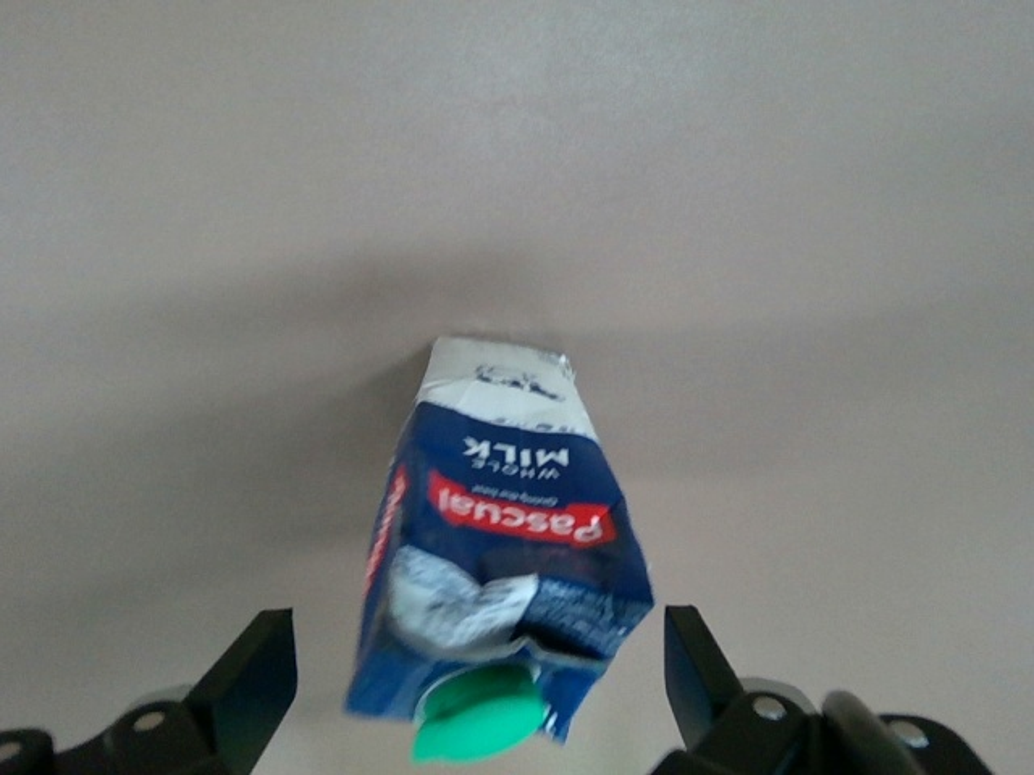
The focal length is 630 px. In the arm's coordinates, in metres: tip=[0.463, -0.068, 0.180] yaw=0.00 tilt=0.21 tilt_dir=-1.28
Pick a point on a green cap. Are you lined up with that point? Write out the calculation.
Green cap: at (487, 709)
Going straight down, the gripper lands at: (479, 617)
Gap right in the image ≈ 0.001 m
Gap up in the image ≈ -0.015 m
Image right, in the arm's axes = (cos(yaw), sin(yaw)) = (cos(0.00), sin(0.00)) = (1.000, 0.000)
Image up, in the arm's axes = (-sin(yaw), cos(yaw)) = (0.000, 1.000)
Move = gap right * image right + gap up * image up = 0.001 * (1.000, 0.000) + (-0.015) * (0.000, 1.000) = (0.001, -0.015) m
Target = tip + move = (0.463, -0.068) + (0.001, -0.015) = (0.464, -0.083) m
Distance to move = sqrt(0.001^2 + (-0.015)^2) = 0.015 m
Lined up (within 0.02 m)? 0.015 < 0.02, so yes
